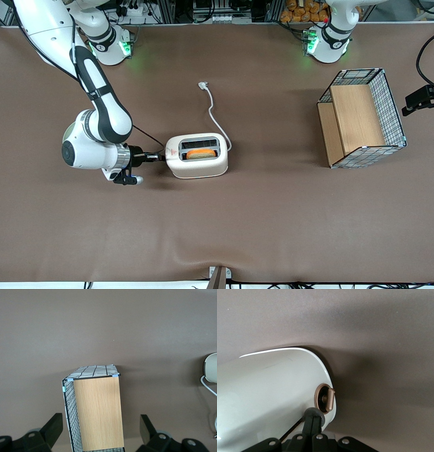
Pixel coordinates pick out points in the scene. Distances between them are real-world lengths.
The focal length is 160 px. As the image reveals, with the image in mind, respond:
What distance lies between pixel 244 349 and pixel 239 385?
8.20 inches

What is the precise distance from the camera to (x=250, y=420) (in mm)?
126

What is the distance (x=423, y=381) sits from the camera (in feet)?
0.57

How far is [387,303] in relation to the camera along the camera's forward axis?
16.4cm

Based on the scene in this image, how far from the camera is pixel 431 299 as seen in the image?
0.476 ft

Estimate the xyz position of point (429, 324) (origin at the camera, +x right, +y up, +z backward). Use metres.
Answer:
(0.103, 0.046, -0.152)

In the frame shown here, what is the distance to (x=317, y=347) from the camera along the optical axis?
0.23 meters

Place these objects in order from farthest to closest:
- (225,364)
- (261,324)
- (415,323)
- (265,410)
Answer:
(261,324), (225,364), (415,323), (265,410)

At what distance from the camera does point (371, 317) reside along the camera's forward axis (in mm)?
177

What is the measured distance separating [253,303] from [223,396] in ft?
0.63

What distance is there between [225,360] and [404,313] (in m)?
0.39

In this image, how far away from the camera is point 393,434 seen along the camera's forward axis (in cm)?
22.0

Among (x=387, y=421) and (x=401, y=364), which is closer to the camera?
(x=401, y=364)

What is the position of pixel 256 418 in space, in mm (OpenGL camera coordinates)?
(-57, -40, -129)

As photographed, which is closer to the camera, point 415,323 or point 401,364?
point 415,323

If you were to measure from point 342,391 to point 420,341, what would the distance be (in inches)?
4.76

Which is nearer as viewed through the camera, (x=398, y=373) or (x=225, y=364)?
(x=398, y=373)

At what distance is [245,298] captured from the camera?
265mm

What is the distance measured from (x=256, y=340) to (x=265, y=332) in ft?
0.11

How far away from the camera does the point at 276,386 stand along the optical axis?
0.509 ft

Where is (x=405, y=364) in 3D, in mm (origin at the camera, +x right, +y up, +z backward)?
(91, 7, -178)

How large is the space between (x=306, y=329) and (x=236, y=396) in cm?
13.5

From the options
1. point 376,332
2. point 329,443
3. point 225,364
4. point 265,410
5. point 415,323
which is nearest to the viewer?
point 329,443
